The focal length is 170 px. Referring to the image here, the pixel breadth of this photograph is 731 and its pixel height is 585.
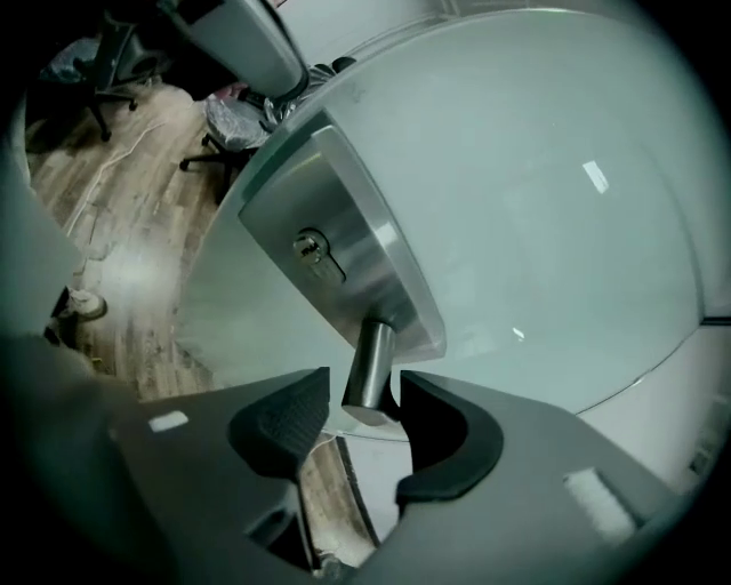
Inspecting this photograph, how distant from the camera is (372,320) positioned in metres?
0.107

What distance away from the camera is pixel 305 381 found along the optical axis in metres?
0.074

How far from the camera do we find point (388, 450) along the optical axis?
57.4cm

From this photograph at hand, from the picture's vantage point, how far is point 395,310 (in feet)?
0.333

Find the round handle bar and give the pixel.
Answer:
(368, 355)

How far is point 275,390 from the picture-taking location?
61 mm

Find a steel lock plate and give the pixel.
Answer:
[331,257]

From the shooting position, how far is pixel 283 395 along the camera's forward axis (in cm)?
6.0

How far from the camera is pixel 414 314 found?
10.1 centimetres
